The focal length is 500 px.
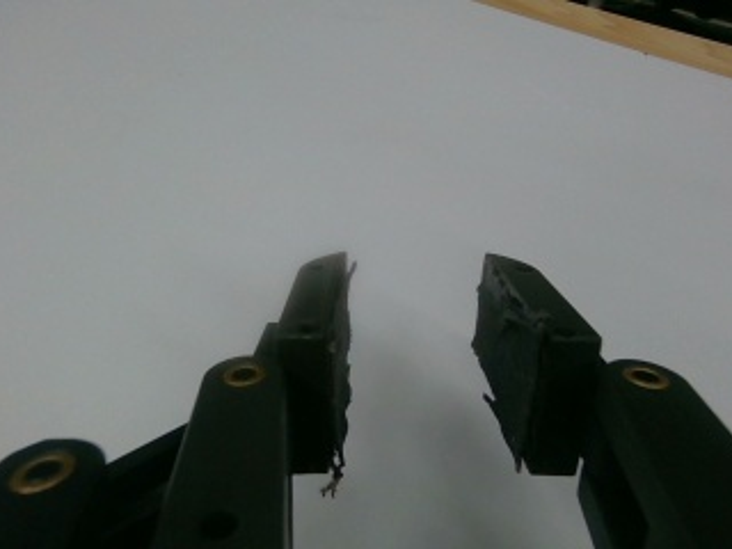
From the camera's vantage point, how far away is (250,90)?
0.886 ft

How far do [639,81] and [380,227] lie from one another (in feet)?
0.662

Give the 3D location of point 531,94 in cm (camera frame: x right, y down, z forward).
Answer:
(9.3, -10.1, 27.9)

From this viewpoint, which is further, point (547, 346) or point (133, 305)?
point (133, 305)

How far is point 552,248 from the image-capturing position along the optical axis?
206mm

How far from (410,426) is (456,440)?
0.015 metres

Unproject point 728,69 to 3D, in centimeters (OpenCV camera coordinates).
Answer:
(25.0, -14.1, 34.1)

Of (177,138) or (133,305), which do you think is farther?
(177,138)

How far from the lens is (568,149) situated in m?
0.249

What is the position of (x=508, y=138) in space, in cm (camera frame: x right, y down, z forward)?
(7.3, -6.9, 25.3)

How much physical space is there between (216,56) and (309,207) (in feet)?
0.459

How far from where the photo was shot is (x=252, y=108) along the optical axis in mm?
260

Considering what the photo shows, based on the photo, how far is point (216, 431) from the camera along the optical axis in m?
0.061

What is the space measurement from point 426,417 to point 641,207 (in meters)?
0.146

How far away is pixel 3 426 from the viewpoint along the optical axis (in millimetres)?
152

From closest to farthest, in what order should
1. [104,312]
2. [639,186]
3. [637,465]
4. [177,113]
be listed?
[637,465] → [104,312] → [639,186] → [177,113]

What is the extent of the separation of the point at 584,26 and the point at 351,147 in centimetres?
25.2

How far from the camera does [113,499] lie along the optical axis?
0.062 meters

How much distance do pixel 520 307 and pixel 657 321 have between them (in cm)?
13.2

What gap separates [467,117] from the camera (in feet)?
0.859

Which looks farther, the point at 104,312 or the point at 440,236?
the point at 440,236

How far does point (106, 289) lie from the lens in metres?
0.185

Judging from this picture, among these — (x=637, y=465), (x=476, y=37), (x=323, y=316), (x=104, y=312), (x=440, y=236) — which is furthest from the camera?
(x=476, y=37)
